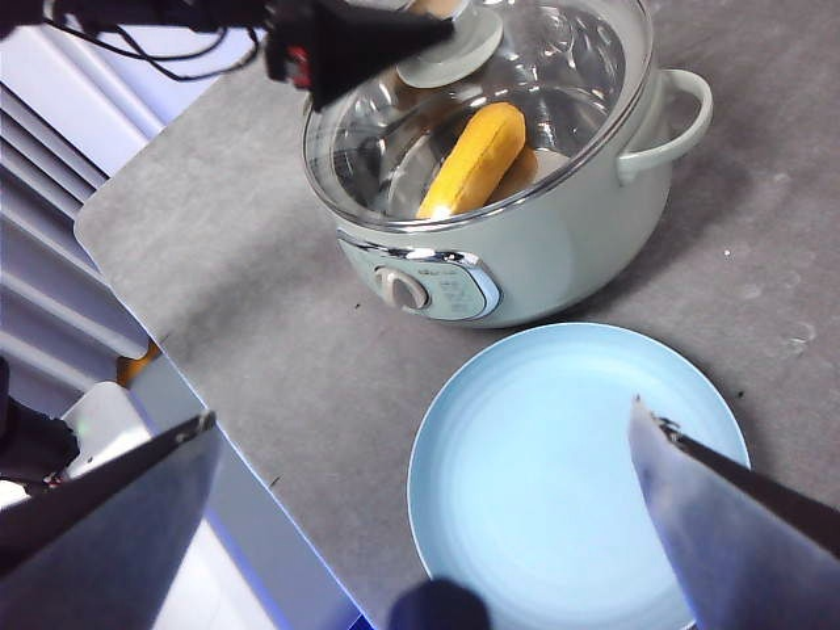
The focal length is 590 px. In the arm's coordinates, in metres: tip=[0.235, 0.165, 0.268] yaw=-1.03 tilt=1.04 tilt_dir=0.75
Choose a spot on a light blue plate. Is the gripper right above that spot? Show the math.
Light blue plate: pixel (529, 515)
Where the gripper would land: (573, 620)
Error right in the image ≈ -0.018 m
Error up in the image ≈ 0.059 m
Image right, in the arm's axes = (cos(yaw), sin(yaw)) = (cos(-1.03), sin(-1.03)) = (0.515, -0.857)
Image up, in the arm's axes = (-sin(yaw), cos(yaw)) = (0.857, 0.515)
Move = error right · image right + error up · image up = -0.018 · (0.515, -0.857) + 0.059 · (0.857, 0.515) = (0.041, 0.046) m
Target = tip + move = (0.235, 0.165) + (0.041, 0.046) = (0.276, 0.211) m
Length of the move = √(0.041² + 0.046²) = 0.062 m
Lined up (within 0.02 m)? 0.062 ≥ 0.02, so no
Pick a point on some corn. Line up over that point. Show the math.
Corn: pixel (491, 141)
Where the gripper would land: (573, 620)
Error right in the image ≈ -0.007 m
Error up in the image ≈ 0.303 m
Image right, in the arm's axes = (cos(yaw), sin(yaw)) = (cos(-1.03), sin(-1.03)) = (0.515, -0.857)
Image up, in the arm's axes = (-sin(yaw), cos(yaw)) = (0.857, 0.515)
Move = error right · image right + error up · image up = -0.007 · (0.515, -0.857) + 0.303 · (0.857, 0.515) = (0.256, 0.162) m
Target = tip + move = (0.235, 0.165) + (0.256, 0.162) = (0.491, 0.327) m
Length of the move = √(0.256² + 0.162²) = 0.303 m
Lined up before moving (within 0.02 m)? 0.303 ≥ 0.02, so no
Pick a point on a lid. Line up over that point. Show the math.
Lid: pixel (567, 62)
Where the gripper would land: (573, 620)
Error right in the image ≈ 0.056 m
Error up in the image ≈ 0.347 m
Image right, in the arm's axes = (cos(yaw), sin(yaw)) = (cos(-1.03), sin(-1.03)) = (0.515, -0.857)
Image up, in the arm's axes = (-sin(yaw), cos(yaw)) = (0.857, 0.515)
Move = error right · image right + error up · image up = 0.056 · (0.515, -0.857) + 0.347 · (0.857, 0.515) = (0.326, 0.131) m
Target = tip + move = (0.235, 0.165) + (0.326, 0.131) = (0.561, 0.296) m
Length of the move = √(0.326² + 0.131²) = 0.351 m
Lined up before moving (within 0.02 m)? 0.351 ≥ 0.02, so no
